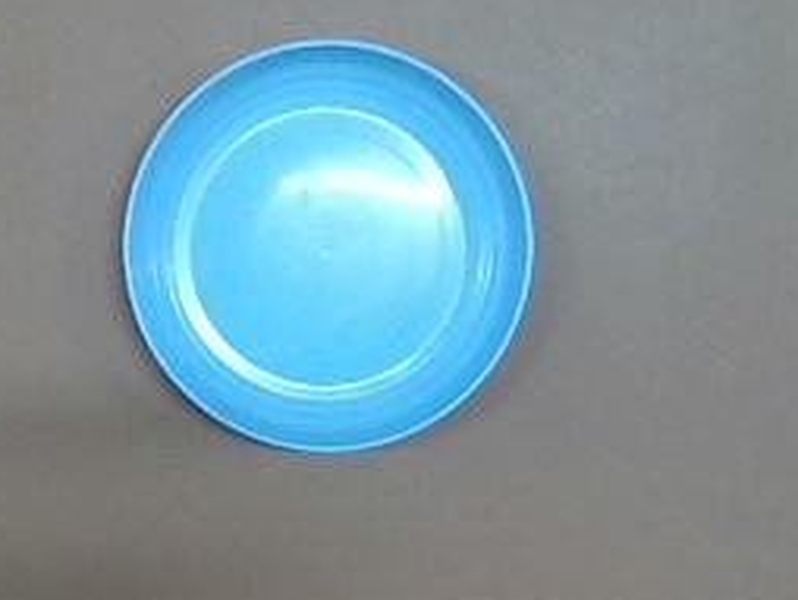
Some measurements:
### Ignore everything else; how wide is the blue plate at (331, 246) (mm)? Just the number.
197

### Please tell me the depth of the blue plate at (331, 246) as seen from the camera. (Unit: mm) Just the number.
602

